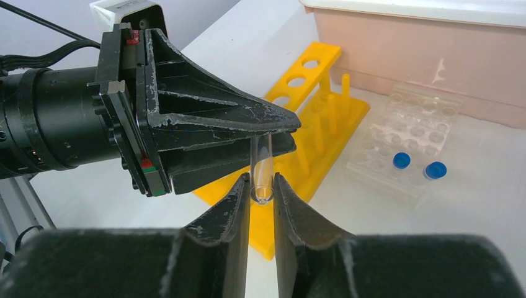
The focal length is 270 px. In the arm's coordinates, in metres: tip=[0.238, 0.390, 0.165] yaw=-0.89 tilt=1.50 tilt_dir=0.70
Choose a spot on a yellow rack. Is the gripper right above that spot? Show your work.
Yellow rack: pixel (334, 124)
Going straight down, the gripper lands at: (262, 179)
Offset right in the picture ≈ 0.051 m
Offset up in the picture ≈ 0.135 m
Picture right, in the arm's axes = (cos(yaw), sin(yaw)) = (cos(-0.89), sin(-0.89)) = (0.629, -0.777)
Picture up, in the arm's axes = (-sin(yaw), cos(yaw)) = (0.777, 0.629)
Move = offset right × picture right + offset up × picture up = 0.051 × (0.629, -0.777) + 0.135 × (0.777, 0.629) = (0.137, 0.045) m
Goal = tip + move = (0.238, 0.390) + (0.137, 0.045) = (0.375, 0.435) m
Length of the move = √(0.137² + 0.045²) = 0.144 m
Lined up (within 0.02 m)? 0.144 ≥ 0.02, so no
